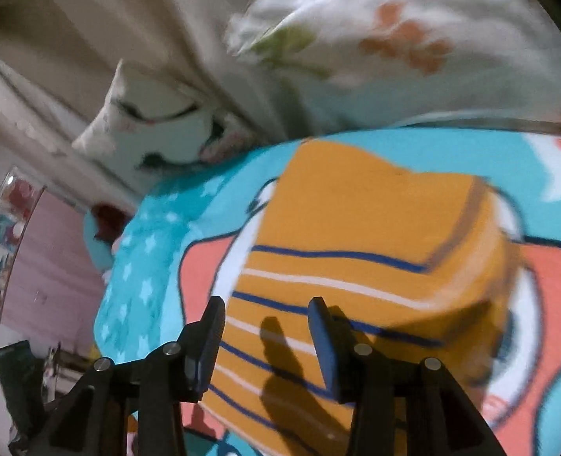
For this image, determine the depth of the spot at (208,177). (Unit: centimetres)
Somewhere near 44.3 centimetres.
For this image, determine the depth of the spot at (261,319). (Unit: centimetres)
Somewhere near 15.2 centimetres.
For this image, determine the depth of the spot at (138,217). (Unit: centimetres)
Somewhere near 56.9 centimetres.
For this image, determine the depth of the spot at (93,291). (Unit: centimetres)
Somewhere near 137.6 centimetres.
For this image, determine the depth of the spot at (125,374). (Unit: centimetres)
Somewhere near 5.7 centimetres.
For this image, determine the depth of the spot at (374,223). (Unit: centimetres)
Somewhere near 15.1 centimetres.
